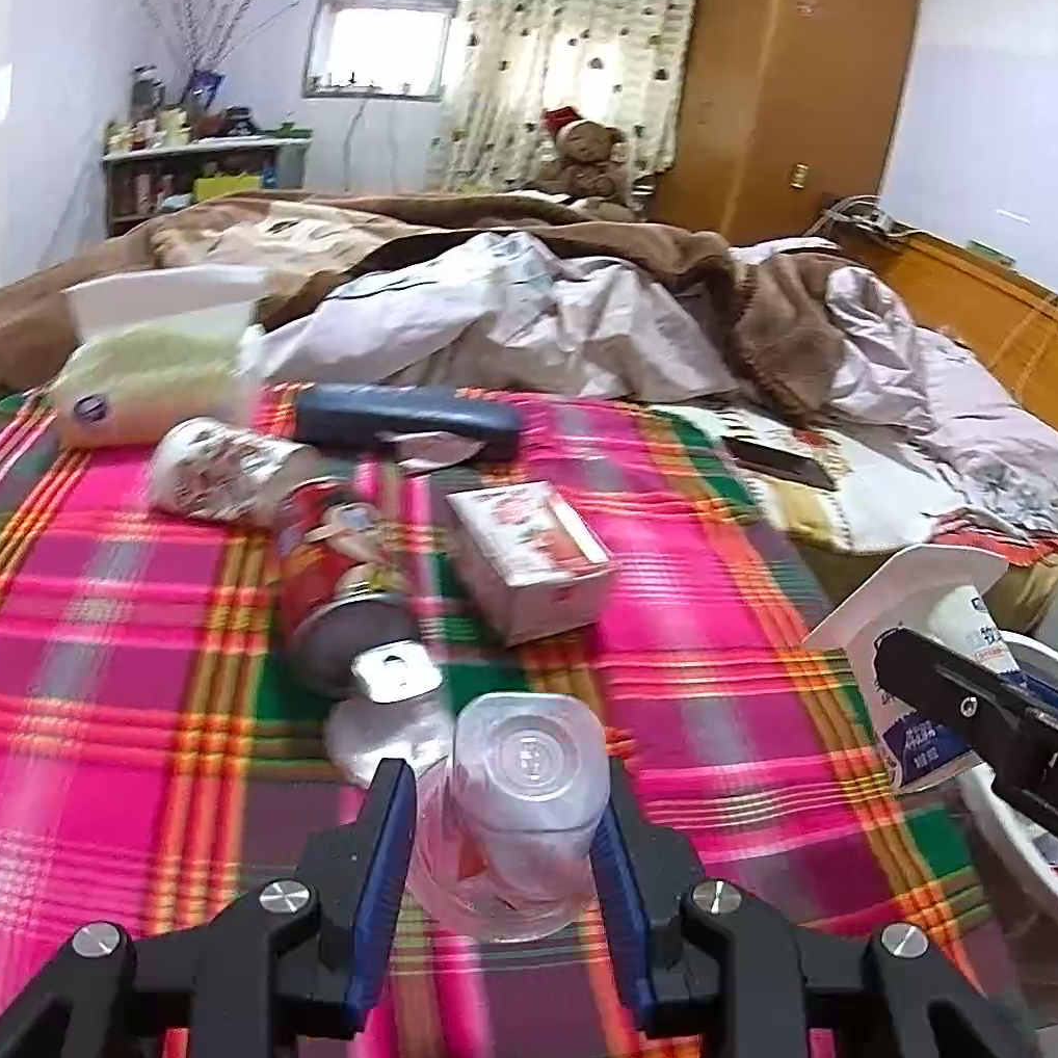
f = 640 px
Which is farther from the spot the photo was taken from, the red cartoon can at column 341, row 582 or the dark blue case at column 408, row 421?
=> the dark blue case
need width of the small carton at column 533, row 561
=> 6.5 centimetres
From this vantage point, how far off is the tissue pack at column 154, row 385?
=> 33.0 centimetres
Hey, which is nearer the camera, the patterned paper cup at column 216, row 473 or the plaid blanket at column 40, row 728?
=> the plaid blanket
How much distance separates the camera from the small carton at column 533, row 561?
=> 26.7 centimetres
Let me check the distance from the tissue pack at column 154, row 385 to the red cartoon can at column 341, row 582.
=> 22.9 centimetres
